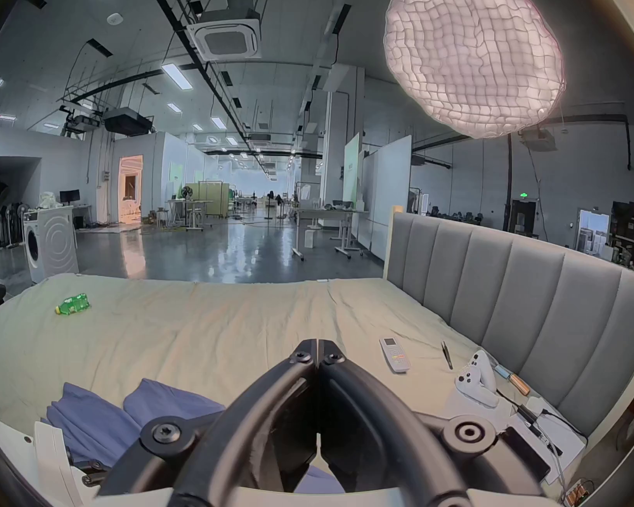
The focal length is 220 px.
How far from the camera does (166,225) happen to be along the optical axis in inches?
202.11

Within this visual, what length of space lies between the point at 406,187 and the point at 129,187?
7.918 metres

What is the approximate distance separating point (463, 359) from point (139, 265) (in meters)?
3.417

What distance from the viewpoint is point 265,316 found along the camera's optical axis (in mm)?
705

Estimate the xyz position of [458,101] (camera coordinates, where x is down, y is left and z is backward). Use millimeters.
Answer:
(-693, -650, -711)

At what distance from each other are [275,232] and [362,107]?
4.334 metres

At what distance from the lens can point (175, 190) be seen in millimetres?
5943

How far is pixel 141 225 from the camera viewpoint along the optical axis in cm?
505.4

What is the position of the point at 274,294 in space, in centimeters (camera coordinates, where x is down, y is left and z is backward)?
(16.9, 17.5, -89.0)

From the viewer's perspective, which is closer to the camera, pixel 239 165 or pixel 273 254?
pixel 273 254

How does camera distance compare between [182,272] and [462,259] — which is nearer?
[462,259]

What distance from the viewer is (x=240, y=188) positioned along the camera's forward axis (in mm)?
6561

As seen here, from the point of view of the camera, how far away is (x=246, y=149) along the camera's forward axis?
674.4cm

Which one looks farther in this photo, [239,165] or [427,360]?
[239,165]

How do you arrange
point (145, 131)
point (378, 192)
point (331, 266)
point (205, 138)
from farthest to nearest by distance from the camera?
1. point (205, 138)
2. point (145, 131)
3. point (378, 192)
4. point (331, 266)

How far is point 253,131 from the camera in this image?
690.1 cm

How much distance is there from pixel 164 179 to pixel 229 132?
2.743 m

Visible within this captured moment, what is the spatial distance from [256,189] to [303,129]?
2.606m

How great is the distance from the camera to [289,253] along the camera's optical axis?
3.513 metres

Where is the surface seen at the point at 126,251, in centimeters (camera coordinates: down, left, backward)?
(-0.3, 333.9, -291.4)

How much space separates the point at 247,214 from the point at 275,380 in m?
6.930

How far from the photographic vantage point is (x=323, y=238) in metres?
4.903

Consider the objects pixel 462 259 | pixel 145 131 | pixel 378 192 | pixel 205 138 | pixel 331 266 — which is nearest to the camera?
pixel 462 259
